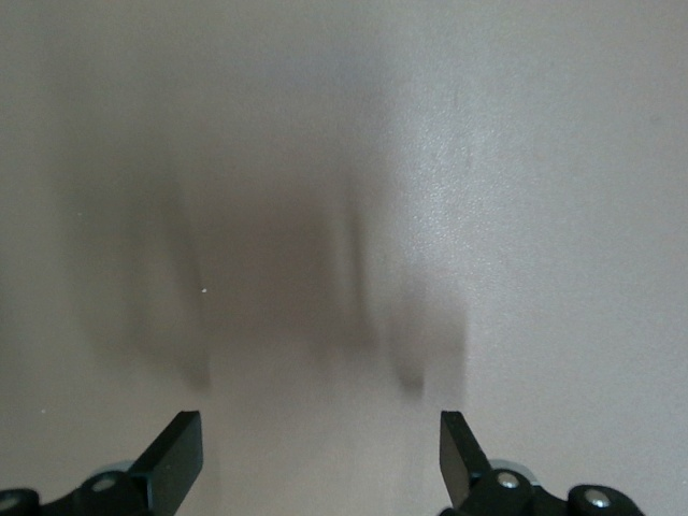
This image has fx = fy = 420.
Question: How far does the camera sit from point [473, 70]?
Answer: That's 149 millimetres.

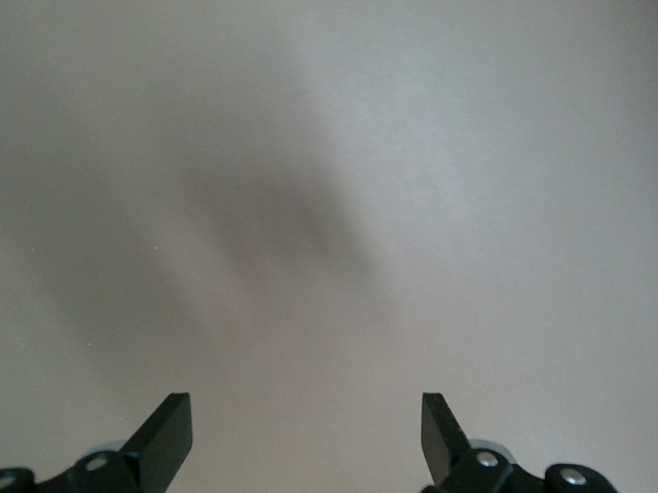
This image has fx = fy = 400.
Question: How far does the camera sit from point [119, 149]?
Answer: That's 339 millimetres.

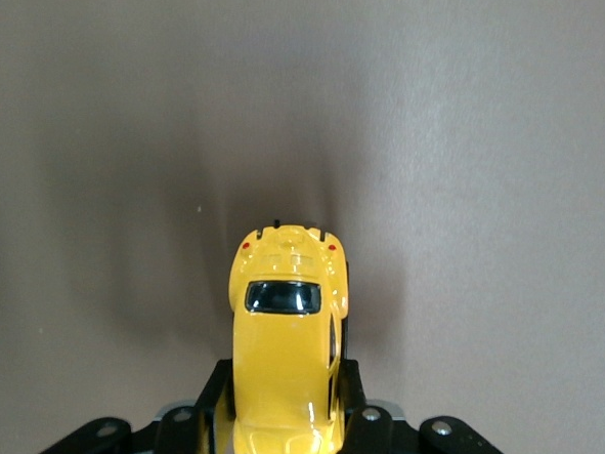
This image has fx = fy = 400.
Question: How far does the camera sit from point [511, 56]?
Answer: That's 142 millimetres.

